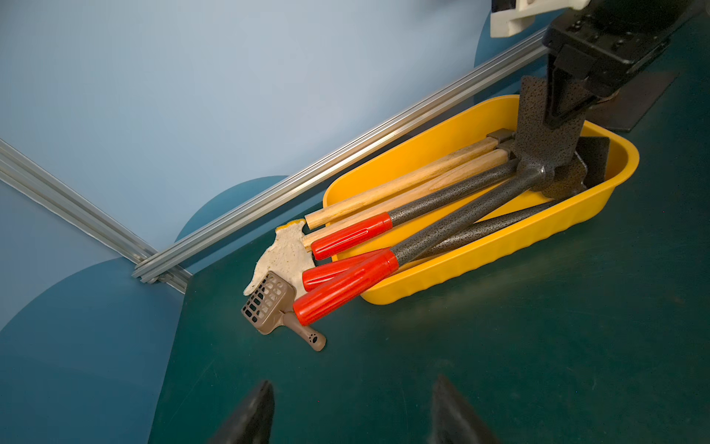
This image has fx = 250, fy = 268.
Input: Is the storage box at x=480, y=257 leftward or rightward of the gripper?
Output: right
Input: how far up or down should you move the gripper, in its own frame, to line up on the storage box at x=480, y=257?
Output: down by 5.6 centimeters
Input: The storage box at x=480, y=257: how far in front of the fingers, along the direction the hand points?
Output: 18.4 centimeters
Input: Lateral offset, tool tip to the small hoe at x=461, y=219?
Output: right by 12.3 centimeters
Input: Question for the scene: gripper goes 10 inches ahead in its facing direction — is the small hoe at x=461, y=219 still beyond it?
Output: no
